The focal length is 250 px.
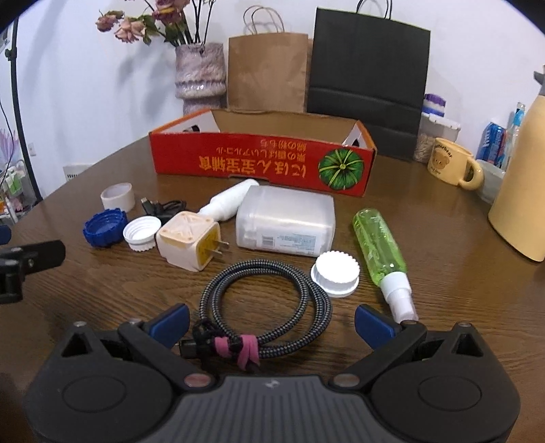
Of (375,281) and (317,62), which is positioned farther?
(317,62)

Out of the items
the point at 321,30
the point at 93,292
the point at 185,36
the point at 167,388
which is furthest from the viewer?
the point at 185,36

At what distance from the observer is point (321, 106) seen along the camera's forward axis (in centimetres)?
48.1

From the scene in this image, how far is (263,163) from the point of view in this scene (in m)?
0.325

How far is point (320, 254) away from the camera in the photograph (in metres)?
0.215

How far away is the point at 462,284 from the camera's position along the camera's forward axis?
0.679 ft

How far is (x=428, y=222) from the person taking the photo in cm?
29.4

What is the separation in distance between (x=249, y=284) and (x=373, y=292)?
0.336ft

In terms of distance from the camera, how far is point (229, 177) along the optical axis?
35.2cm

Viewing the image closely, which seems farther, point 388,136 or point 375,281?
point 388,136

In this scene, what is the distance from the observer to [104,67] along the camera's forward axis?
58.4 centimetres

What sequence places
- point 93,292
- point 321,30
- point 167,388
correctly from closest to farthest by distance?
point 167,388, point 93,292, point 321,30

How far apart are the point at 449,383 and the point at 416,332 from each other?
33 millimetres

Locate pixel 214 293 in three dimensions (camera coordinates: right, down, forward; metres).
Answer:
(-0.043, 0.034, 0.176)

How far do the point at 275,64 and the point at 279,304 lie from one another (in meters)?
0.553

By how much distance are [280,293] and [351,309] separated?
0.185 feet

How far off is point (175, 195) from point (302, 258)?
0.197 meters

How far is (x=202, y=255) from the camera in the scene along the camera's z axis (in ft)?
0.661

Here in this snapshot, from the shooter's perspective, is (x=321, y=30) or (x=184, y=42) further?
(x=184, y=42)

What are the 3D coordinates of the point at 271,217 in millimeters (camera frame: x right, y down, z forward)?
(-2, -23, 209)

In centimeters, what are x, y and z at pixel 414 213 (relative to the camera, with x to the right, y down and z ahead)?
(19.3, -4.5, 30.9)

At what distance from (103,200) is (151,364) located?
0.920ft

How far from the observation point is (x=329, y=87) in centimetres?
45.2
